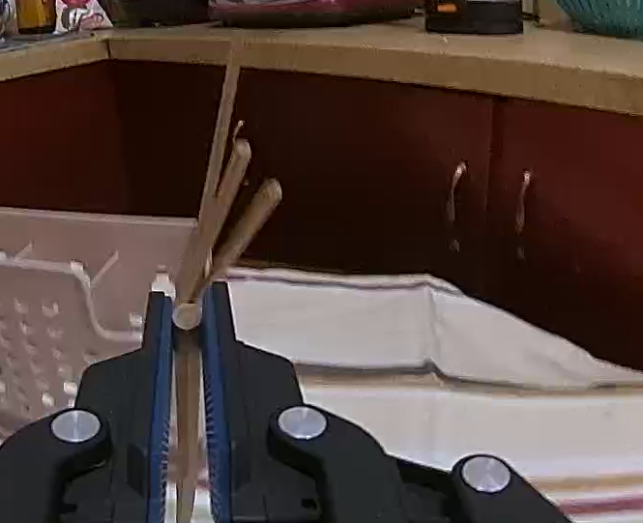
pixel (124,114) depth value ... 1.02 meters
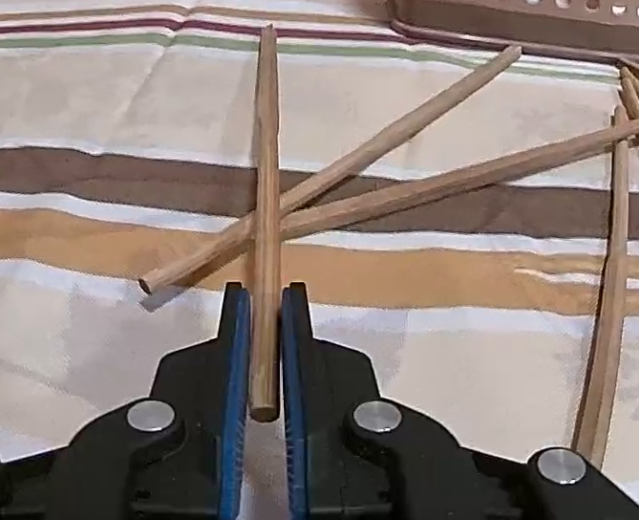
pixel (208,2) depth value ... 0.33 meters
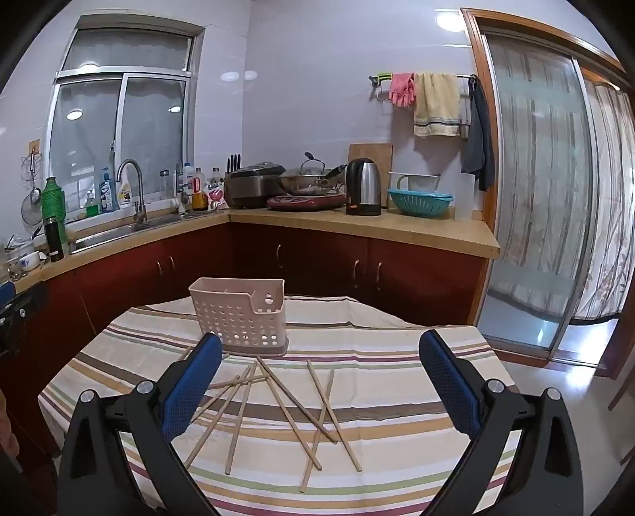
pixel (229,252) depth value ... 1.17 meters
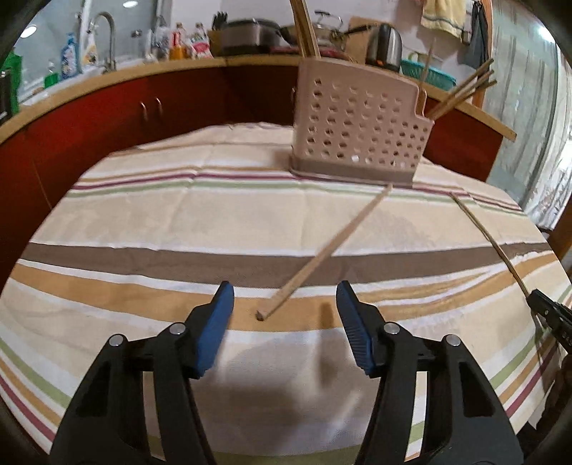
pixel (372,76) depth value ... 0.18 meters
